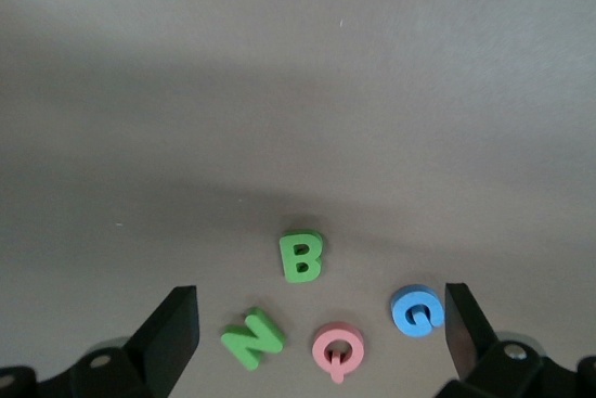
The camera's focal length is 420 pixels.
Q1. What's the depth to the pink letter? Answer in mm. Roughly is fine. Answer in JSON.
A1. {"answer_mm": 265}

Q2. sideways + vertical offset from gripper axis to the pink letter
Answer in mm. Roughly is fine. Answer in JSON. Count right and down as positive.
A2. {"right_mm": 3, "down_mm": 94}

